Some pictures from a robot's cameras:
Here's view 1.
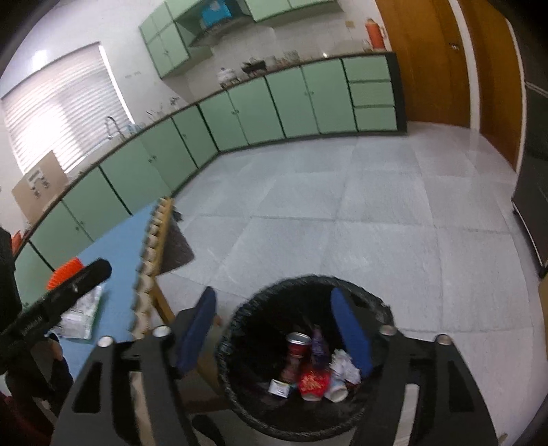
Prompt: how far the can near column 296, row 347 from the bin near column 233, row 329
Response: They're about 16.3 cm apart.

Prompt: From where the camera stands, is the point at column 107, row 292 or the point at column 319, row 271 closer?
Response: The closer one is the point at column 107, row 292.

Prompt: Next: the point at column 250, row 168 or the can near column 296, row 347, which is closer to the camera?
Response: Going with the can near column 296, row 347.

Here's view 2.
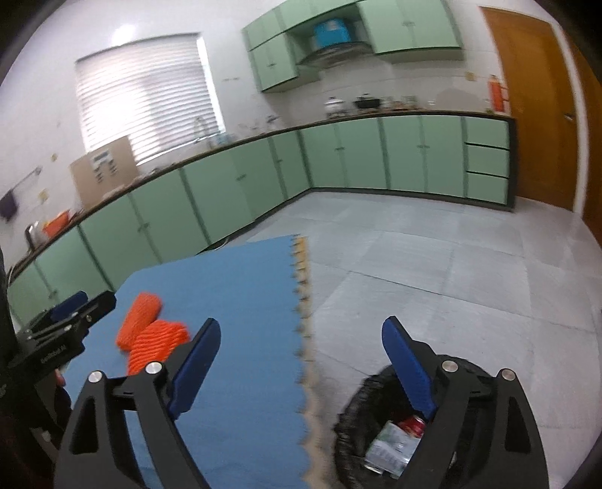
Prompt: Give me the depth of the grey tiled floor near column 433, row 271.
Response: Maybe 102.9 cm.

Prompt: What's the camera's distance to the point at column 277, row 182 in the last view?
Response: Approximately 218.4 cm.

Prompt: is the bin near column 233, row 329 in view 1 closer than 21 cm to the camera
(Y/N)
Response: N

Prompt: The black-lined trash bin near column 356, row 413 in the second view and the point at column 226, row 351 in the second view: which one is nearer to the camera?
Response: The point at column 226, row 351 in the second view, I think.

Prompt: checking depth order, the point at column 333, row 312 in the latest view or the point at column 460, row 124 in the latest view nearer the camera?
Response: The point at column 333, row 312 in the latest view, by the look of it.

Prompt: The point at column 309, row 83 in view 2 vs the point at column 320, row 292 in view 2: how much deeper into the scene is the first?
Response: Roughly 117.9 cm.

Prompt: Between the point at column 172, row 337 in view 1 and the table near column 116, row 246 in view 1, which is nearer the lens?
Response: The point at column 172, row 337 in view 1 is in front.

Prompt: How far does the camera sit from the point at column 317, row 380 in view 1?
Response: The camera is 41.5 cm from the point at column 317, row 380 in view 1.

